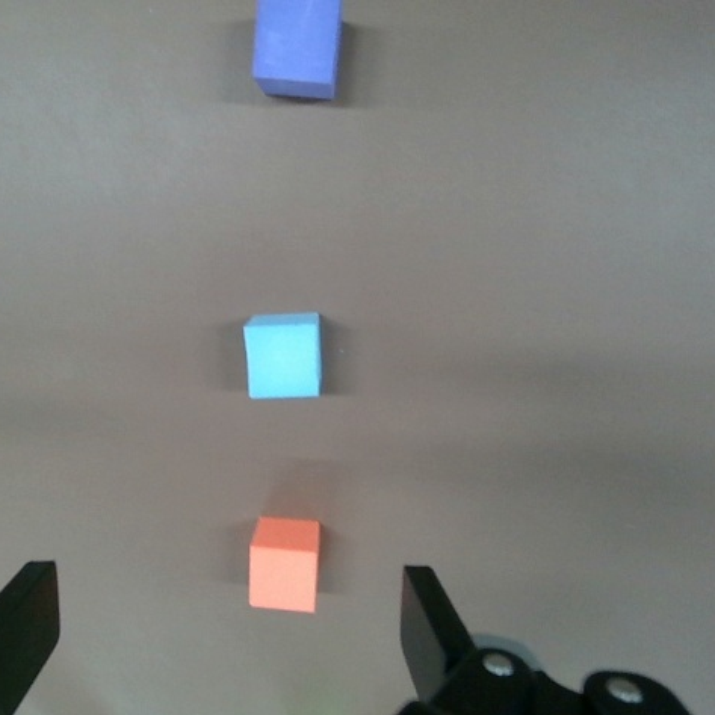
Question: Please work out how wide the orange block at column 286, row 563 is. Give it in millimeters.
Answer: I'd say 65 mm.

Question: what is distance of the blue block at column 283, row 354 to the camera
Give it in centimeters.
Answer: It's roughly 48.5 cm from the lens.

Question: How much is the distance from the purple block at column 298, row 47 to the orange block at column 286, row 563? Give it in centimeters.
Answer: They're about 42.8 cm apart.

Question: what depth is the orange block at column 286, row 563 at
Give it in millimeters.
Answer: About 535 mm.

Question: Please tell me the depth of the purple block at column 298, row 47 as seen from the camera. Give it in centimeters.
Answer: Its depth is about 42.5 cm.

